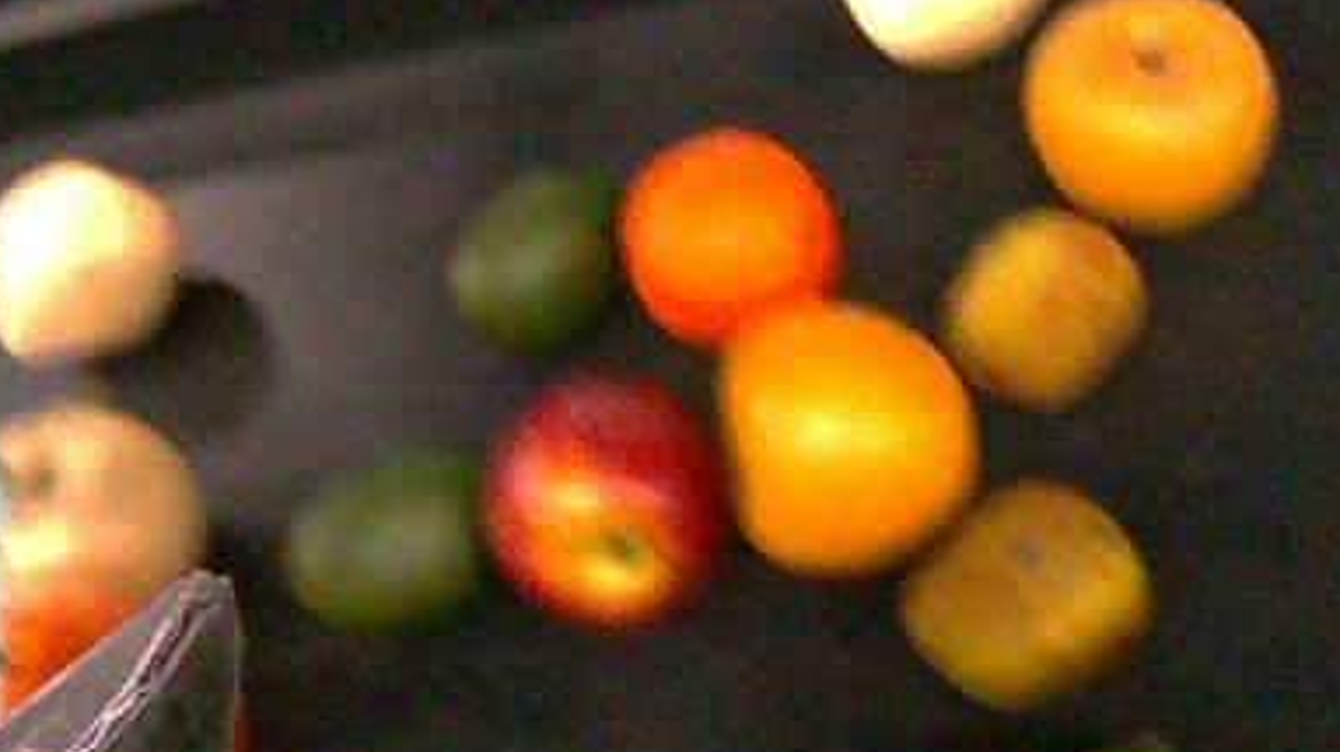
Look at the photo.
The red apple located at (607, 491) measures 0.08 m across.
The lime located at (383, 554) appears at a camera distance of 0.46 m.
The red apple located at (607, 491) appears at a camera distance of 0.43 m.
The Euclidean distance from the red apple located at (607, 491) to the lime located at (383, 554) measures 0.09 m.
